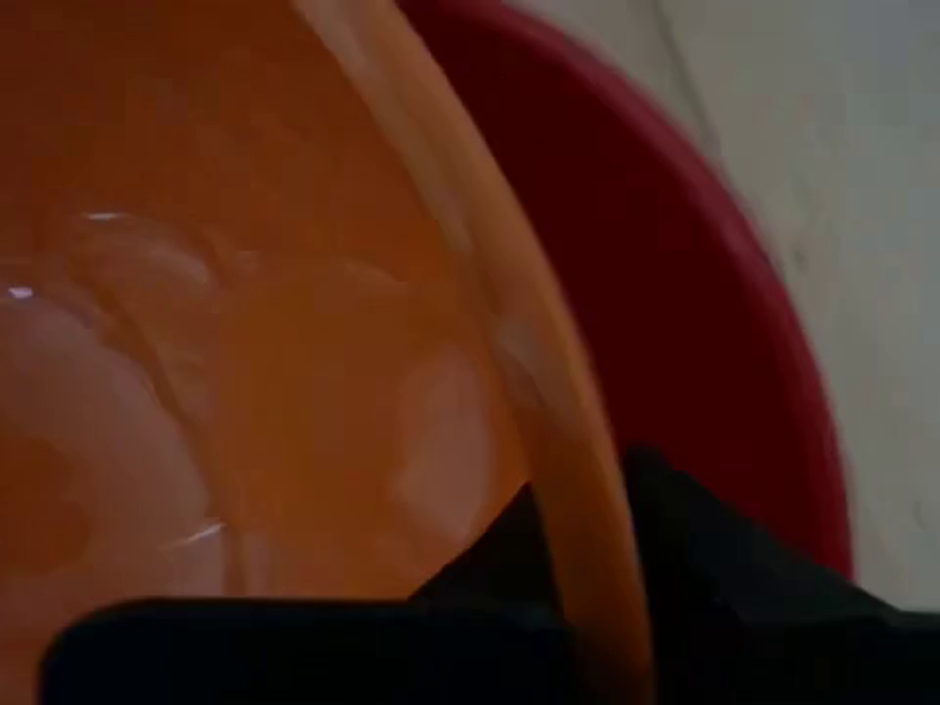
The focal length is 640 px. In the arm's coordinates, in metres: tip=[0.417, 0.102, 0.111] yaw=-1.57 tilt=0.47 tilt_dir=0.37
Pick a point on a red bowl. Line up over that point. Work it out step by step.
Red bowl: at (690, 335)
Spot straight below the gripper: (629, 434)
Offset right in the picture ~ 0.017 m
Offset up in the picture ~ 0.024 m
Picture right, in the arm's axes = (cos(yaw), sin(yaw)) = (cos(-1.57), sin(-1.57)) = (0.001, -1.000)
Picture up, in the arm's axes = (-sin(yaw), cos(yaw)) = (1.000, 0.001)
Move = offset right * picture right + offset up * picture up = 0.017 * (0.001, -1.000) + 0.024 * (1.000, 0.001) = (0.024, -0.017) m
Goal = tip + move = (0.417, 0.102) + (0.024, -0.017) = (0.441, 0.085) m
Length of the move = sqrt(0.024**2 + (-0.017)**2) = 0.029 m
Lined up before the move (within 0.02 m)? 0.029 >= 0.02, so no
